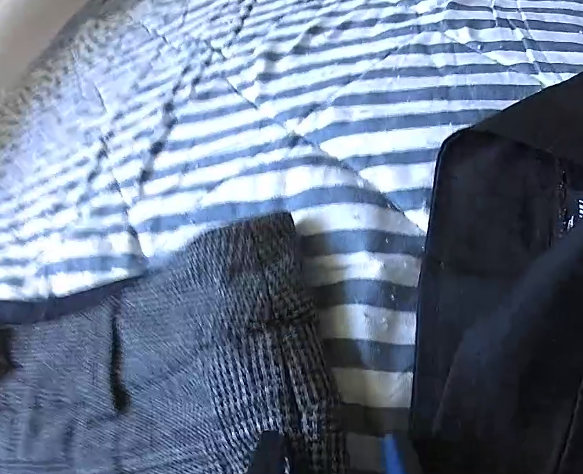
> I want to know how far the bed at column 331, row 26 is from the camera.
Maybe 272 millimeters.
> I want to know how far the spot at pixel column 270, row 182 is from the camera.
Maybe 208 millimeters.
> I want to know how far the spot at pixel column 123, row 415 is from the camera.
Maybe 160 millimeters.
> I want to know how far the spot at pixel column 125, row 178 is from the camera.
Maybe 277 millimeters.
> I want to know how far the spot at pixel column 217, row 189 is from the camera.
Maybe 224 millimeters.
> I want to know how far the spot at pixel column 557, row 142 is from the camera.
Maybe 141 millimeters.
